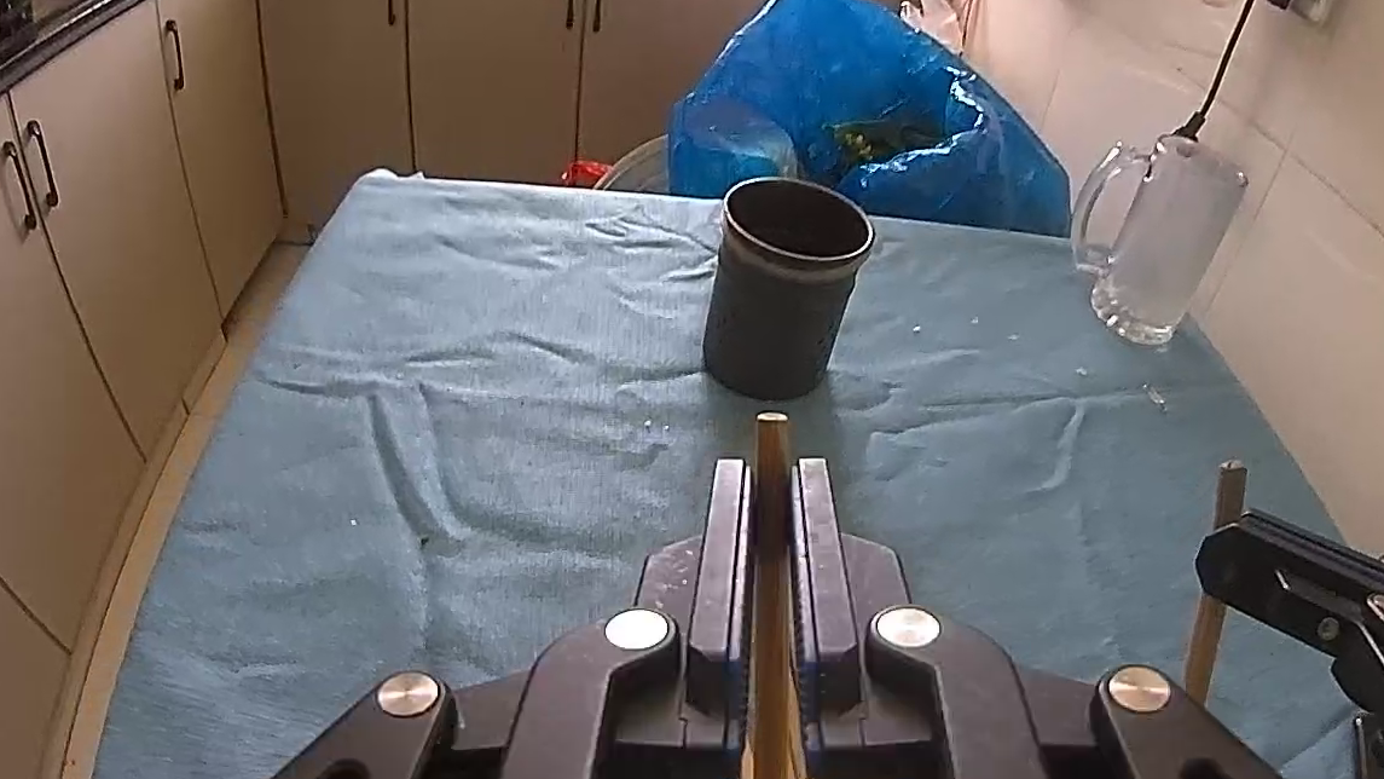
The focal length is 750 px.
[request] If the image were rotated 180 degrees, which side of the blue-clothed worktop at (416, 449) would the dark holder cup at (786, 284) be on, right or left?
1: left
2: right
[reply] 1
[request] If the blue-clothed worktop at (416, 449) were packed so it is in the same image column as the dark holder cup at (786, 284), would that mean pushing it right?
1: no
2: yes
[reply] 2
[request] Scanning the photo from top to bottom, which of the dark holder cup at (786, 284) or the blue-clothed worktop at (416, 449) would you reach first?
1: the dark holder cup
2: the blue-clothed worktop
[reply] 1
